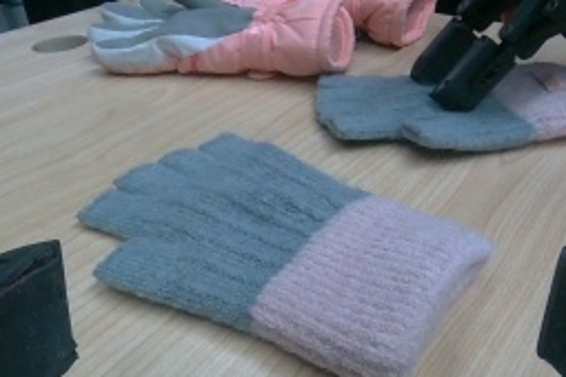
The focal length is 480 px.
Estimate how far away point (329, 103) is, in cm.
28.7
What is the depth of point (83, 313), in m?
0.175
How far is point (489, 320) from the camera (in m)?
0.164
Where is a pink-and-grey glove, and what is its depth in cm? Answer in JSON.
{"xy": [205, 36], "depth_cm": 33.6}
